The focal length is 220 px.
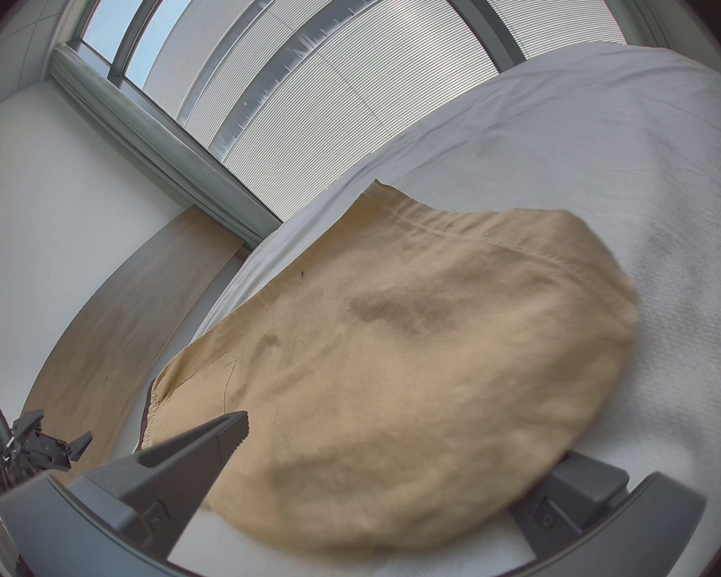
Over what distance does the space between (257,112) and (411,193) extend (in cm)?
108.4

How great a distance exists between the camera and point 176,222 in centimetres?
93.6

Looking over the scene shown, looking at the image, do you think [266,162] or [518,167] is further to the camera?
[266,162]

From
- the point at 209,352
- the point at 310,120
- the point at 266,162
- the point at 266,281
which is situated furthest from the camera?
the point at 266,162

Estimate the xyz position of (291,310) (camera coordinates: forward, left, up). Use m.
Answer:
(0.221, 0.072, -0.022)

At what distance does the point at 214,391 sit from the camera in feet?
0.638

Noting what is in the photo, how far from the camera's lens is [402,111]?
0.794m

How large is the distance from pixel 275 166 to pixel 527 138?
1.138 m

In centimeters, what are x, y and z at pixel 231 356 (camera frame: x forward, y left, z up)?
(23.8, 15.8, -8.2)

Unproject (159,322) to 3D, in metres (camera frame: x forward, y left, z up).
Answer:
(0.714, 0.848, -0.130)

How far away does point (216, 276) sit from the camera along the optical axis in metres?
1.027

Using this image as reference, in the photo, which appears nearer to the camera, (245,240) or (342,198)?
(342,198)

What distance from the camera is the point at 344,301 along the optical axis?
0.160 meters

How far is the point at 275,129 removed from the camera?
0.886m

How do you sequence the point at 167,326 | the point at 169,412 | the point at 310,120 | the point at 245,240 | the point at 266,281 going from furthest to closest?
the point at 245,240
the point at 310,120
the point at 167,326
the point at 266,281
the point at 169,412

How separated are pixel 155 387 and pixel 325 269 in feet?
1.130

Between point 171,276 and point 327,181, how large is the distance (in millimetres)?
885

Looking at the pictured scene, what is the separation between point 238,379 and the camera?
0.653 ft

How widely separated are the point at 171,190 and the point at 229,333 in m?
1.327

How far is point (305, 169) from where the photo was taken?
1.007 m

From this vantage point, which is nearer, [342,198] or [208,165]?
[342,198]

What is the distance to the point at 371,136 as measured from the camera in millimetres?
881

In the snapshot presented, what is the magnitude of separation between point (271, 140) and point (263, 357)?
112.5cm
